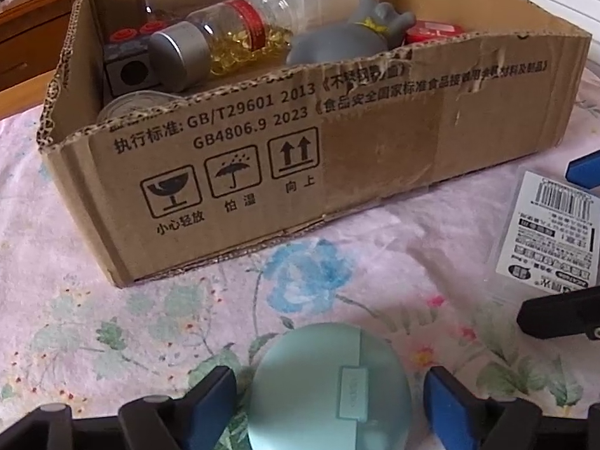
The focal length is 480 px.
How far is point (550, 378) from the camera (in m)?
0.164
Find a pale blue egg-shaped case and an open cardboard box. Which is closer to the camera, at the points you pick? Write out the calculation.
Pale blue egg-shaped case: at (331, 410), depth ≈ 13.1 cm
Open cardboard box: at (330, 156), depth ≈ 18.5 cm
Comparison: 13.1 < 18.5
Answer: pale blue egg-shaped case
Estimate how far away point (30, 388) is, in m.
0.157
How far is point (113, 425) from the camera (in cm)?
8.9
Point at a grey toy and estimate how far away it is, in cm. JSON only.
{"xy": [349, 35], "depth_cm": 22.1}
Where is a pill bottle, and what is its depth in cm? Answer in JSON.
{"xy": [225, 41], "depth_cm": 25.3}
